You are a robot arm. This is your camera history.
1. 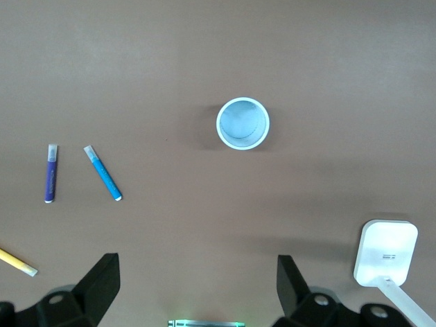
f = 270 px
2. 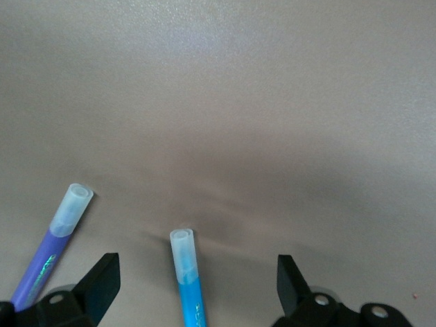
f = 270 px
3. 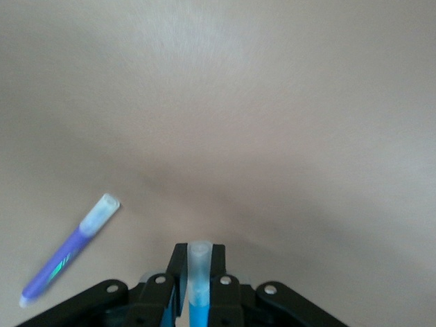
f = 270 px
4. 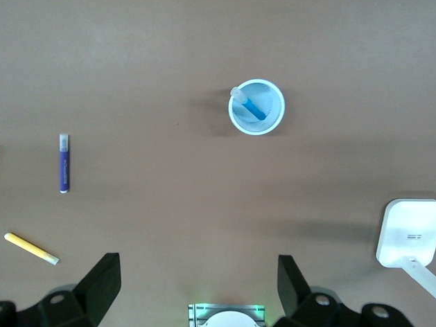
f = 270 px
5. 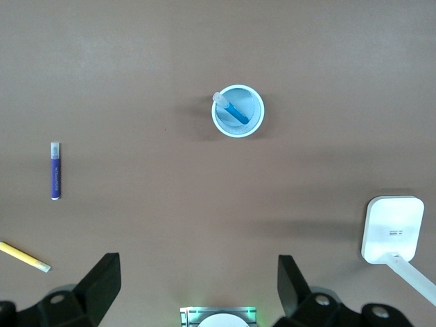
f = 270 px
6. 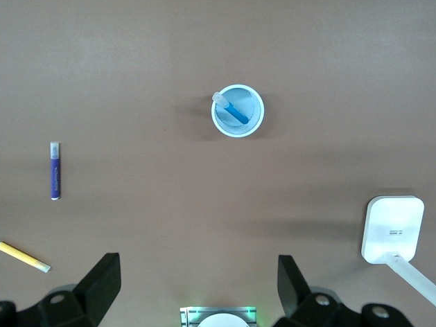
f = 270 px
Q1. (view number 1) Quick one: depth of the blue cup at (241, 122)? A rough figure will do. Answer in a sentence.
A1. The blue cup at (241, 122) has a depth from the camera of 22 inches.

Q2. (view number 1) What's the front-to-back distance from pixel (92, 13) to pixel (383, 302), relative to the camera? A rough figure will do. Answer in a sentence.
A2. Depth-wise, pixel (383, 302) exceeds pixel (92, 13) by 6 inches.

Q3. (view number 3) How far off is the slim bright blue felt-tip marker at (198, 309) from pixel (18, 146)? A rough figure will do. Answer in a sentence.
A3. A string stretched from pixel (18, 146) to the slim bright blue felt-tip marker at (198, 309) would measure 8 inches.

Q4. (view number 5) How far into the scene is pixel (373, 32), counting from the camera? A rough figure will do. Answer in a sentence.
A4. The distance from the camera to pixel (373, 32) is 20 inches.

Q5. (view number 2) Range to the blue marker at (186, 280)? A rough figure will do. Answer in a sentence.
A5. The blue marker at (186, 280) lies at roughly 7 inches from the camera.

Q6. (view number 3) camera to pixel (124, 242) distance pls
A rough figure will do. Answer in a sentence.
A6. As far as I can tell, pixel (124, 242) is 9 inches from the camera.

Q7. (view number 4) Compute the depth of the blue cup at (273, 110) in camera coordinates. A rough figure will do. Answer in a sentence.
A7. The depth at the blue cup at (273, 110) is 20 inches.

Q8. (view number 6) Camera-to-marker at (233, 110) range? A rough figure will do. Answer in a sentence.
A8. The estimated depth of the marker at (233, 110) from the camera is 20 inches.

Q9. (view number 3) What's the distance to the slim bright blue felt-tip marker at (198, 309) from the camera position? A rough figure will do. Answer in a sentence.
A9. The range from the camera to the slim bright blue felt-tip marker at (198, 309) is 6 inches.

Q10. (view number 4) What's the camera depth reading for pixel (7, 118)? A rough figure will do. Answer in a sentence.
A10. The distance from the camera to pixel (7, 118) is 22 inches.

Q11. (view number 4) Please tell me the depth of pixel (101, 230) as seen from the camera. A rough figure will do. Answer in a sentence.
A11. Relative to the camera, pixel (101, 230) sits at a depth of 25 inches.

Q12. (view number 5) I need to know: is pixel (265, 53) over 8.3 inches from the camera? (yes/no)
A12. yes

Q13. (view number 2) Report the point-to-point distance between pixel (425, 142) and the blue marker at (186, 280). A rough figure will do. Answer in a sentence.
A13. As the crow flies, pixel (425, 142) to the blue marker at (186, 280) is 7 inches.

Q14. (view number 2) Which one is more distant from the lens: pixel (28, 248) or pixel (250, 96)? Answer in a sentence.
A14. Seen from the camera, of pixel (28, 248) and pixel (250, 96) the further one is pixel (28, 248).

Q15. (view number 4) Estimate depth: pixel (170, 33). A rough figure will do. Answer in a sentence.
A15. From the lens, pixel (170, 33) is about 19 inches away.

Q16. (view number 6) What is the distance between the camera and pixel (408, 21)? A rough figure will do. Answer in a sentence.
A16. Seen from the camera, pixel (408, 21) lies at a depth of 20 inches.

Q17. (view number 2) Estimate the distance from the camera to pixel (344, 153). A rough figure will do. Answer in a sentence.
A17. The picture puts pixel (344, 153) at a depth of 6 inches.

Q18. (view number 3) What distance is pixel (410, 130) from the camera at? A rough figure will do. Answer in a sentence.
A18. The estimated depth of pixel (410, 130) from the camera is 8 inches.

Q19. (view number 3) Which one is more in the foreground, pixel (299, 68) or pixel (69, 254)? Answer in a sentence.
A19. From the camera's viewpoint, the closer of pixel (299, 68) and pixel (69, 254) is pixel (299, 68).

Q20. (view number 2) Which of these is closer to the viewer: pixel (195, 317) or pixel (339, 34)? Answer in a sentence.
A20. Looking at pixel (195, 317) and pixel (339, 34), what sits nearer the lens is pixel (339, 34).

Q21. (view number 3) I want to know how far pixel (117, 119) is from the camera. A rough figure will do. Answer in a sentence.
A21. Pixel (117, 119) sits 8 inches from the camera.

